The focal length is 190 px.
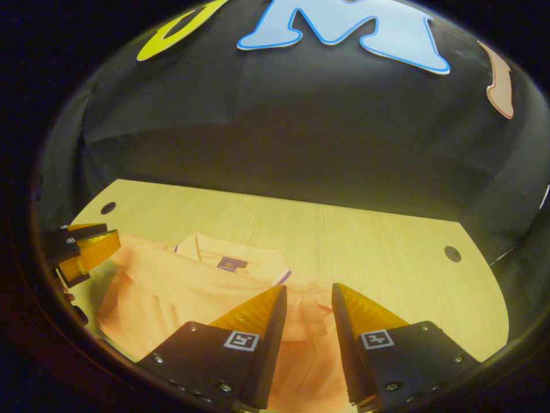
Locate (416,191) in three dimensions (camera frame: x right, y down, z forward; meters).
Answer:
(0.310, -0.041, 0.316)

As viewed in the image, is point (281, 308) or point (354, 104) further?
point (354, 104)

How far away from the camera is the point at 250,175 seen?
375mm

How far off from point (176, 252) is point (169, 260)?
0.020 metres

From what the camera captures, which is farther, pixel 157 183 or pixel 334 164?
pixel 157 183

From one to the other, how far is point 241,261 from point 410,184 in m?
0.369

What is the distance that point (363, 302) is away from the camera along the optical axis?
9.9cm

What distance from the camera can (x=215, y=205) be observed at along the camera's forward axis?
380 millimetres

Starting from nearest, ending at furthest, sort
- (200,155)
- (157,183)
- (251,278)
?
(251,278) → (200,155) → (157,183)

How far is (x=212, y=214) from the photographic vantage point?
355 mm

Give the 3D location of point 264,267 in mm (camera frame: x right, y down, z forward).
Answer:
(-17, 97, 247)

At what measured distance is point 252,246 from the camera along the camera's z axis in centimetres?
28.1

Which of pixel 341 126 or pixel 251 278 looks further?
pixel 341 126

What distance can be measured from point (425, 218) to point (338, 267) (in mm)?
323

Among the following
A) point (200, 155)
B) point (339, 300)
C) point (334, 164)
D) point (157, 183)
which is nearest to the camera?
point (339, 300)

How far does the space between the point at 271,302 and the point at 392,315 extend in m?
0.081

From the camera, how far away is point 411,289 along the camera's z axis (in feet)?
0.669

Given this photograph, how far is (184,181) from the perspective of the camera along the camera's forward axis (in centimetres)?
41.8

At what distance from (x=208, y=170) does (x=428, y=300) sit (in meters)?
0.511

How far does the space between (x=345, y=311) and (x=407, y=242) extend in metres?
0.301

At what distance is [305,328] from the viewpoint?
0.530 feet

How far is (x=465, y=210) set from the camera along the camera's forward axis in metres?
0.304

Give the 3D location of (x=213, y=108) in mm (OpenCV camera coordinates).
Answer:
(-124, -205, 282)
